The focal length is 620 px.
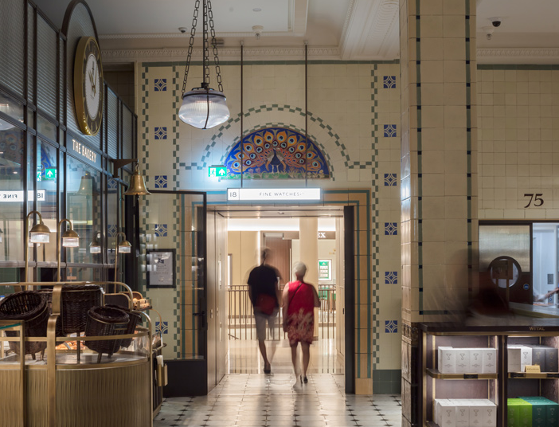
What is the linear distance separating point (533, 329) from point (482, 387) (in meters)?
0.58

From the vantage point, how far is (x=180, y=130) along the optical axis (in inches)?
347

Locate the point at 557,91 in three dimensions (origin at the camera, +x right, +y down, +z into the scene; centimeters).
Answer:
(397, -175, 891)

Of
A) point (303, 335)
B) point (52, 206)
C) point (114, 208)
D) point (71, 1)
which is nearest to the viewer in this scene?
point (52, 206)

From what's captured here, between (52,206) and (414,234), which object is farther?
(52,206)

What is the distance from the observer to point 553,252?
897cm

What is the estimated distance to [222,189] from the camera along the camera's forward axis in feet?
28.9

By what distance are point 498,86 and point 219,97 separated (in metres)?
4.36

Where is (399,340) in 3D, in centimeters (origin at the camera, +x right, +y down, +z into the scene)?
(169, 179, 880)

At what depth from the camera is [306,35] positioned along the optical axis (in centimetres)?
851

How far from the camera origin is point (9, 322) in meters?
2.98

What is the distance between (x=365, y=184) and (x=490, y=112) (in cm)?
205

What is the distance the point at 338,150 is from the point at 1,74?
5.13 metres

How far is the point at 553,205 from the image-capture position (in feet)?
29.0

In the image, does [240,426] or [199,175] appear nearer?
[240,426]

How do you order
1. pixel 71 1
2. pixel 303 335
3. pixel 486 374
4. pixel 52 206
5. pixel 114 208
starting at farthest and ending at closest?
pixel 303 335 > pixel 114 208 > pixel 71 1 > pixel 52 206 > pixel 486 374

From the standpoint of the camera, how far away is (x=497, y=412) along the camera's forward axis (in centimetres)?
459

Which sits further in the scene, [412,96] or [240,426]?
[240,426]

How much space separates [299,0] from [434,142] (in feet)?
10.4

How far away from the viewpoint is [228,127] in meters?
8.85

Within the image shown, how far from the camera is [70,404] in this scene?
11.0 feet

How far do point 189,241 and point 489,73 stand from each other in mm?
4873

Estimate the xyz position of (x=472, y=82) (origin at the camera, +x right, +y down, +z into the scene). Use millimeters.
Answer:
(1502, -1019, 4842)
